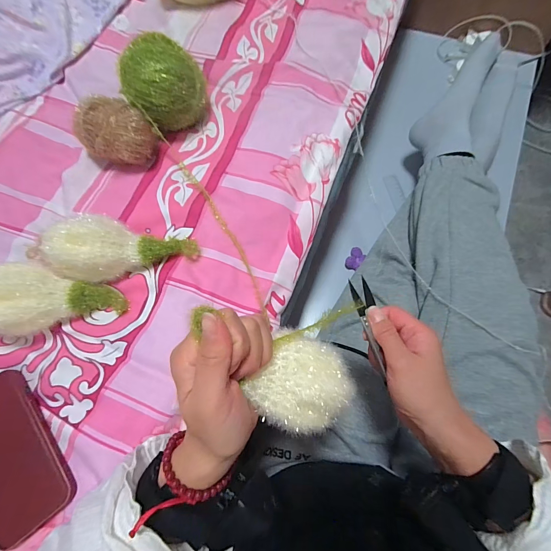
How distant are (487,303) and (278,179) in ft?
1.028

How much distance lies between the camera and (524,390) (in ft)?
1.215

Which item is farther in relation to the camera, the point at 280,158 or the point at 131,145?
the point at 280,158

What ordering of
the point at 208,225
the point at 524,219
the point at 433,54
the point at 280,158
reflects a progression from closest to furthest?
the point at 208,225
the point at 280,158
the point at 433,54
the point at 524,219

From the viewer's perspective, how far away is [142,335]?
0.337 metres

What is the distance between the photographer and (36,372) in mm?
322

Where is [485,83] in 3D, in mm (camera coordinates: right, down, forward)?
(389, -356, 580)

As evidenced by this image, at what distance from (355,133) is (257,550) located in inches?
21.14

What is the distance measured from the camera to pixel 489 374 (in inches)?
14.80

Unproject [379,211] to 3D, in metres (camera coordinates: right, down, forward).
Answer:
(0.215, -0.131, 0.646)

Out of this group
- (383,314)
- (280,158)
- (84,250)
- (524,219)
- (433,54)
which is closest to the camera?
(383,314)

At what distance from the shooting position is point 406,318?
0.284m

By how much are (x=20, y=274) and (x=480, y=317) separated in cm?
52.5

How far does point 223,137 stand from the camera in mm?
439

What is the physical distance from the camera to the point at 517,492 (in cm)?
22.6

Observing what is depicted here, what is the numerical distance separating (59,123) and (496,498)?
0.658 metres

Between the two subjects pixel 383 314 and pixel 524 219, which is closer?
pixel 383 314

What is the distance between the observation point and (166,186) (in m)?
0.404

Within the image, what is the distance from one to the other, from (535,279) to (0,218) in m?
1.169

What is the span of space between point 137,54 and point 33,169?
211mm

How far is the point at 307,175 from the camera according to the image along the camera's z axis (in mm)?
432

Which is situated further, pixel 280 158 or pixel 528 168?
pixel 528 168

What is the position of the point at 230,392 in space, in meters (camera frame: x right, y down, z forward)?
(-0.027, 0.070, 0.189)
